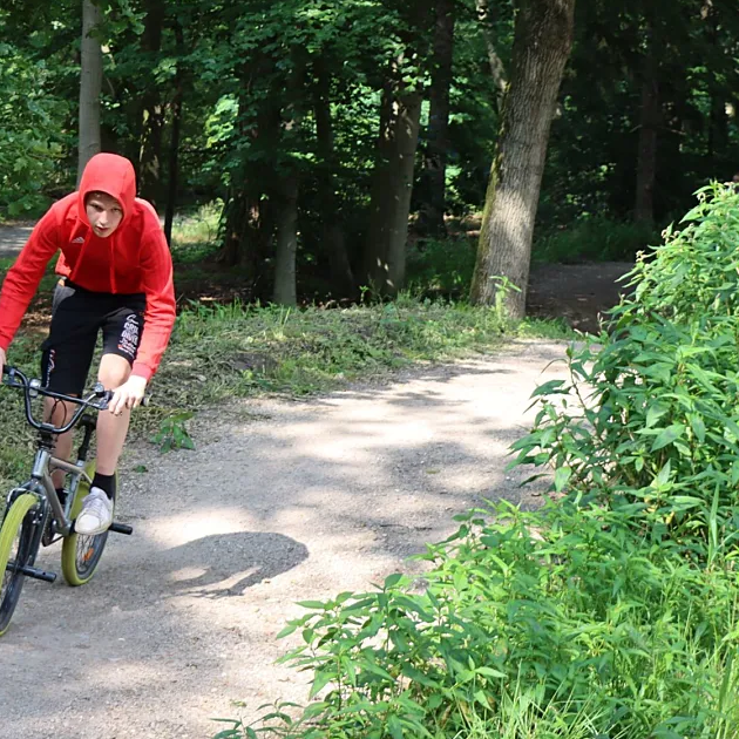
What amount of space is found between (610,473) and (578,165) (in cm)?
2725

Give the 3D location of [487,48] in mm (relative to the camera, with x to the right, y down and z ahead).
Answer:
(2573, -7002, 28259)

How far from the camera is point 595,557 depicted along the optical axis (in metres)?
4.97

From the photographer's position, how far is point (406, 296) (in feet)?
48.6

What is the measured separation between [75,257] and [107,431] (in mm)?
784

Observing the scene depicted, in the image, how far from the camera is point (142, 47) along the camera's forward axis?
64.8ft

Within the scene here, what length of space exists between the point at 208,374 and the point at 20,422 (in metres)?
2.20

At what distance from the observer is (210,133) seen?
20167 mm

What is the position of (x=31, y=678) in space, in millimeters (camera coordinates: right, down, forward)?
(-1304, 1191, 4986)

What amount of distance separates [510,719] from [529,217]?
11.9 m

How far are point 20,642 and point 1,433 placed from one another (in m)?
2.88

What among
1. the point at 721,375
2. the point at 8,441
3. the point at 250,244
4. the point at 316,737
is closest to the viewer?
the point at 316,737

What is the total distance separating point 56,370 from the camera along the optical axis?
5.75m

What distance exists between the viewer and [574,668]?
13.9ft

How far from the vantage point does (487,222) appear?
15478 mm

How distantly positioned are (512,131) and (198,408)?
6877 mm

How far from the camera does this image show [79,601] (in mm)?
5938

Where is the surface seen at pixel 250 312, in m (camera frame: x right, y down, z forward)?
(-1.21, -0.58, 13.10)

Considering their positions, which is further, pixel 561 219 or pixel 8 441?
pixel 561 219

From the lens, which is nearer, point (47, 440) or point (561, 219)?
point (47, 440)

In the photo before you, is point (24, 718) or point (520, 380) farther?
point (520, 380)

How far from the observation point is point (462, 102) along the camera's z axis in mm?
26104

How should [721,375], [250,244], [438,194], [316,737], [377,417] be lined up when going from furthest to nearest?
[438,194] > [250,244] > [377,417] > [721,375] > [316,737]
